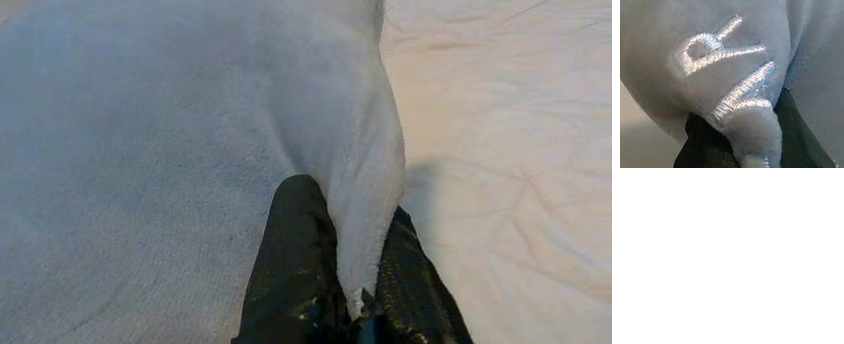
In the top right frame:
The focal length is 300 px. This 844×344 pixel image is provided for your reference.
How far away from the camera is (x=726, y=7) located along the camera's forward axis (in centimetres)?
8.7

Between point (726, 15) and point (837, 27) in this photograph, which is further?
point (837, 27)

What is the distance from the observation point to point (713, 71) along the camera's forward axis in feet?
0.226

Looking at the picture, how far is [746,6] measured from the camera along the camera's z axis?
0.089 m

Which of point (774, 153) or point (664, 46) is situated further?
point (664, 46)

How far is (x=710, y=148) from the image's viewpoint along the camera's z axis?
0.204ft

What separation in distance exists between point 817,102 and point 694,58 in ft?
0.156

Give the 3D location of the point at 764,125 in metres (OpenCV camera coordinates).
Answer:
(0.006, 0.008, 0.061)

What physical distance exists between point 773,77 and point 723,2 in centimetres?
3.0

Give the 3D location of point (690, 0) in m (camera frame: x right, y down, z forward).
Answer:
(-0.013, -0.026, 0.091)

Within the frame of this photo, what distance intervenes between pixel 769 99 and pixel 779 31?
2.7 centimetres

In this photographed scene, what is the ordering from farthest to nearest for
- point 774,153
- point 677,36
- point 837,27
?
1. point 837,27
2. point 677,36
3. point 774,153

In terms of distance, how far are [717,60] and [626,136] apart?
1.268 feet

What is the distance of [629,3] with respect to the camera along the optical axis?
12.0 cm

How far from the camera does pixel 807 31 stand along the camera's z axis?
108mm

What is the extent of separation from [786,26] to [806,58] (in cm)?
1.9

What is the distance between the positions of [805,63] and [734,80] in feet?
0.154

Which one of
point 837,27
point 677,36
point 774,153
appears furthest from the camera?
point 837,27

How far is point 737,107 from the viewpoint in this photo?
0.206 ft

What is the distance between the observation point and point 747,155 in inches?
2.39

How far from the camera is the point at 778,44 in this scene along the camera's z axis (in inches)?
3.28

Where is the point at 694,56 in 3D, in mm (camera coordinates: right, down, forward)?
(-9, -7, 73)

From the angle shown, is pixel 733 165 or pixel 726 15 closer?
pixel 733 165
